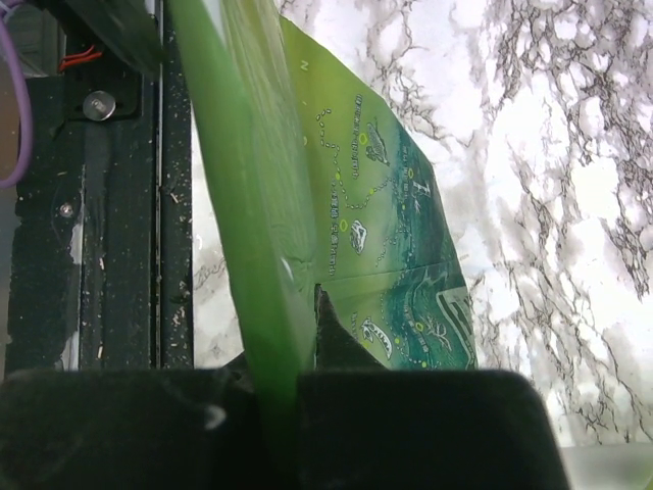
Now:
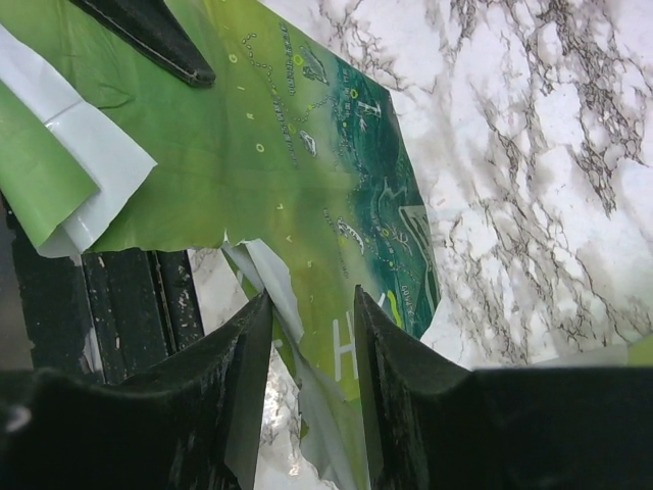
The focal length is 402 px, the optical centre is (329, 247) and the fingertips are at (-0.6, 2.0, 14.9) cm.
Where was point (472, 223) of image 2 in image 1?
[495, 284]
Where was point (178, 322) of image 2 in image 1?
[168, 340]
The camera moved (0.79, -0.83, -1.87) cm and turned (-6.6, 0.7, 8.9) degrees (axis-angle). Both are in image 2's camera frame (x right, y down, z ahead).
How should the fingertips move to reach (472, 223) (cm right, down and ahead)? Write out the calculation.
Same point in image 1: (495, 284)
Lens distortion: small
Corrected for the turn = (495, 284) rotated by (6.6, -0.7, -8.9) degrees = (489, 212)
Parallax in x = 489 - 472 = 17 px
Pixels from centre = 489 - 329 = 160 px
Depth = (focal length × move right - pixels from centre × move ahead) / parallax = (402 × 0.79 - 160 × (-1.87)) / 17 = (317.58 - (-299.2)) / 17 = 616.78 / 17 = 36.3 cm
Right of the camera = (x - centre x) × depth / focal length = (472 - 329) × 36.3 / 402 = 12.9 cm
Down from the camera = (y - centre y) × depth / focal length = (223 - 247) × 36.3 / 402 = -2.2 cm
Offset = (right, down, depth) - fingertips = (12.9, -2.2, 36.3) - (-0.6, 2.0, 14.9) = (13.5, -4.2, 21.4) cm
If I closed now, would that point be between the fingertips? no
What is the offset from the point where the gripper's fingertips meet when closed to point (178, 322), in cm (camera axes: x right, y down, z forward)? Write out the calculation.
Same point in image 1: (168, 340)
Lens distortion: small
Corrected for the turn = (168, 340) rotated by (6.6, -0.7, -8.9) degrees = (179, 316)
Parallax in y = 316 - 322 = -6 px, too small to triangulate
Depth by eye ≈ 36.9 cm
Right of the camera = (x - centre x) × depth / focal length = (178 - 329) × 36.9 / 402 = -13.9 cm
Down from the camera = (y - centre y) × depth / focal length = (322 - 247) × 36.9 / 402 = 6.9 cm
Offset = (right, down, depth) - fingertips = (-13.9, 6.9, 36.9) - (-0.6, 2.0, 14.9) = (-13.3, 4.9, 22.0) cm
If I closed now, would that point be between the fingertips? no
